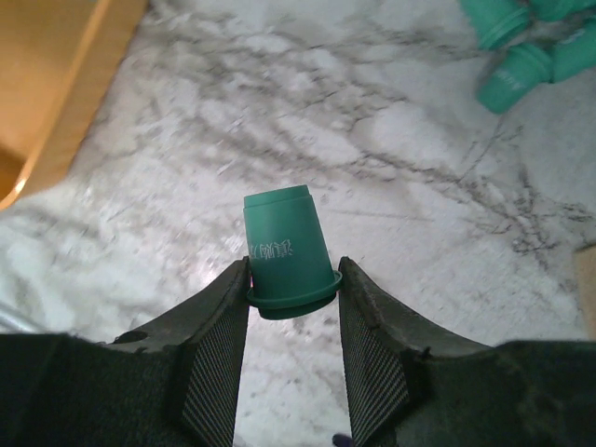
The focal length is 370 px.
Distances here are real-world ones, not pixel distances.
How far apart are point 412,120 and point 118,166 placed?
0.250m

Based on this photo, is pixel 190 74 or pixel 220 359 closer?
pixel 220 359

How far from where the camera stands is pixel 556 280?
1.024 feet

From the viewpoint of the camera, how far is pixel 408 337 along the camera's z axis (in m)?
0.073

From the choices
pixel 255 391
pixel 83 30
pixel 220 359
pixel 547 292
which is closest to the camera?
pixel 220 359

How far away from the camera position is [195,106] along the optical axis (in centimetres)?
30.1

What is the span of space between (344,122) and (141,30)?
0.179 m

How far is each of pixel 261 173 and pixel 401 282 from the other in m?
0.155

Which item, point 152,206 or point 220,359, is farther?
point 152,206

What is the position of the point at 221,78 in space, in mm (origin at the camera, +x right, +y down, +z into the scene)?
(-64, -119, 295)

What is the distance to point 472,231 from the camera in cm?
30.8

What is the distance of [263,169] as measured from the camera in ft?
1.012

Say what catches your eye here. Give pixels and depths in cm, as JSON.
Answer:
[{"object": "single teal capsule", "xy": [284, 247], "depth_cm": 12.5}]

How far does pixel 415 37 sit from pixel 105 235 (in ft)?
1.019

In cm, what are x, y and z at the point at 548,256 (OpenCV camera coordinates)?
(21.2, 2.6, 30.8)

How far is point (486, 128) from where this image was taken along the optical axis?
29.0cm

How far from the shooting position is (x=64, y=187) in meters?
0.323

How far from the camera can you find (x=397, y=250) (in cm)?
31.6
